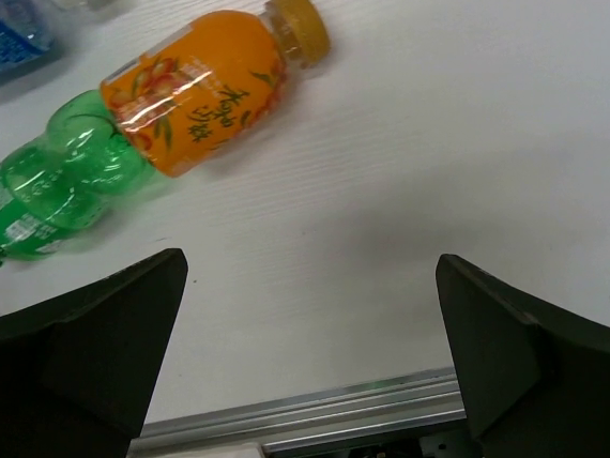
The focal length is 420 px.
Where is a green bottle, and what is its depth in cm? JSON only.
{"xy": [55, 185], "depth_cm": 23.6}
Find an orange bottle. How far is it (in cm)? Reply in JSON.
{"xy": [200, 87], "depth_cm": 20.4}
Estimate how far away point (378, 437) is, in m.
0.34
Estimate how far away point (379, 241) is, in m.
0.30
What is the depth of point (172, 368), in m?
0.34
